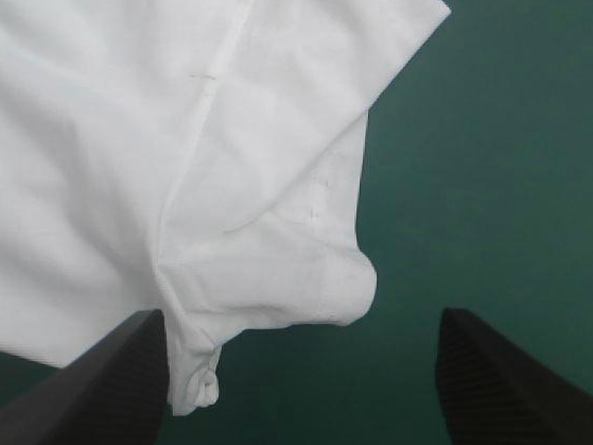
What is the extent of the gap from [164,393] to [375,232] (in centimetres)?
14.4

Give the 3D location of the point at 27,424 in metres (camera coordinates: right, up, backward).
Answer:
(-0.038, -0.028, -0.075)

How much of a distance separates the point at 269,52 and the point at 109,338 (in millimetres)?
163

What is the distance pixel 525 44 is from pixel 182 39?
152mm

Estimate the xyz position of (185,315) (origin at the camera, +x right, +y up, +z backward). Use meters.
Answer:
(-0.044, -0.037, -0.209)

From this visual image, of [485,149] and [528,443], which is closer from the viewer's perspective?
[528,443]

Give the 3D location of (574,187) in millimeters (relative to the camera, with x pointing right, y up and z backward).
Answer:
(128, 16, -244)

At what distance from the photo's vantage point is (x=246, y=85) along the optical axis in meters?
0.231

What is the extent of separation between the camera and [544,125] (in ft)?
0.787

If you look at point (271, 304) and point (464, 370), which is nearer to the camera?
point (464, 370)

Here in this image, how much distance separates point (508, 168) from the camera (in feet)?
0.794

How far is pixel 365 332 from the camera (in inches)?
9.90

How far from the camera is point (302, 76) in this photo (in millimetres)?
234

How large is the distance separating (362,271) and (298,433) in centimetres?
8.7

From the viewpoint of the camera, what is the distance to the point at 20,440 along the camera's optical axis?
71 millimetres

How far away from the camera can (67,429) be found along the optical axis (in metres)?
0.075

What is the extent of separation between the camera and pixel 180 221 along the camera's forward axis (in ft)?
0.698

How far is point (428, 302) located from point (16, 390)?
0.198 m

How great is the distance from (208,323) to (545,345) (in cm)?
16.0

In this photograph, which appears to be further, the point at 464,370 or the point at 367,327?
the point at 367,327

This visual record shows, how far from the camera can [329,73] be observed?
0.234 metres
